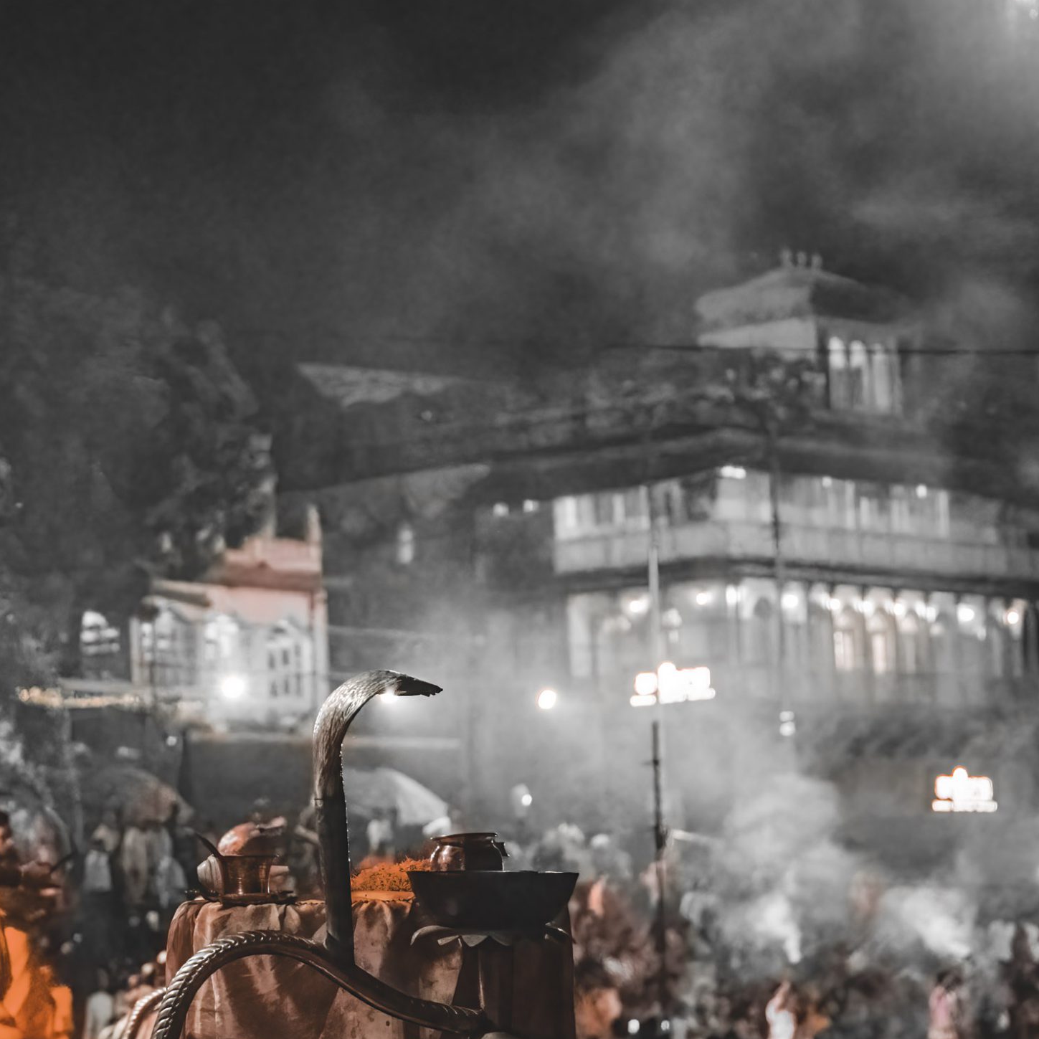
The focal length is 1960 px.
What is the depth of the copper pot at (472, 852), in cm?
469.1
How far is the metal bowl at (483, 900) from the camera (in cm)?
431.2
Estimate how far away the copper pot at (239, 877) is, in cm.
580.1
